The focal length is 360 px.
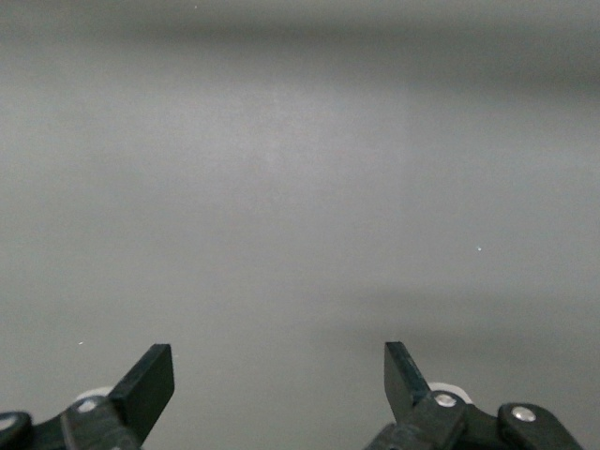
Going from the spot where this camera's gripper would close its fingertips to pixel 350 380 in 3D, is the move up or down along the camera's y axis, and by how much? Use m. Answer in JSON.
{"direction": "down", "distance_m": 0.192}

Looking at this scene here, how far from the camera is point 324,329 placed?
0.608 meters

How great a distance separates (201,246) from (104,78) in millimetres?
330

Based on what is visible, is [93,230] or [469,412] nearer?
[469,412]

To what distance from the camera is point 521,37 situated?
0.533 meters

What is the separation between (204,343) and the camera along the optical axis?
2.084 feet

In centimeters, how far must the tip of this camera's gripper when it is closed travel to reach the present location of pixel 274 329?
46.8

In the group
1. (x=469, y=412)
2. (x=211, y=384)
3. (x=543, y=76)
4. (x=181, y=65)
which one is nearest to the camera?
(x=469, y=412)

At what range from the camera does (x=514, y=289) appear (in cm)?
56.6

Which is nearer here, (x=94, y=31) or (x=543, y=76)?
(x=543, y=76)

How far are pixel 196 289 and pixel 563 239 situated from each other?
596mm

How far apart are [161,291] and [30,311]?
0.265 meters

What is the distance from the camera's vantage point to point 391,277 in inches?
23.11

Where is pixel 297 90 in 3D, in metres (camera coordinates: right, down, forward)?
(-0.008, -0.221, 0.578)

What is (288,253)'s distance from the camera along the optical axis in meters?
0.604

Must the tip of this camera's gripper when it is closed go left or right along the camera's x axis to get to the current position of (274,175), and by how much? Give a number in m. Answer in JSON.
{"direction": "left", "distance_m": 0.037}

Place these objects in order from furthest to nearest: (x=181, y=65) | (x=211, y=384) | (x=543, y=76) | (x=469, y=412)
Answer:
1. (x=211, y=384)
2. (x=181, y=65)
3. (x=543, y=76)
4. (x=469, y=412)

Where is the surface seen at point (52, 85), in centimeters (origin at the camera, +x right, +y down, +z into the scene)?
(-43.4, -24.9, 62.5)

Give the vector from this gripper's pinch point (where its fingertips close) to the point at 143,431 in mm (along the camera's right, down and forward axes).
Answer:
(-44, 7, -42)

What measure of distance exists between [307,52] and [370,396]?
1.873 feet

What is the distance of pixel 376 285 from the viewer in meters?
0.591

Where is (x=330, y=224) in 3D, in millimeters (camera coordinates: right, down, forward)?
(45, -7, 591)

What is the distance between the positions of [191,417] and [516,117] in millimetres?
737

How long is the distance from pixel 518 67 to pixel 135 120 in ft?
2.016

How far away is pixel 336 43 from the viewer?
1.854 feet

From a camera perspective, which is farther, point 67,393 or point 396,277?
point 67,393

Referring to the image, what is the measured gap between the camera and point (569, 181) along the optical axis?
1.782 ft
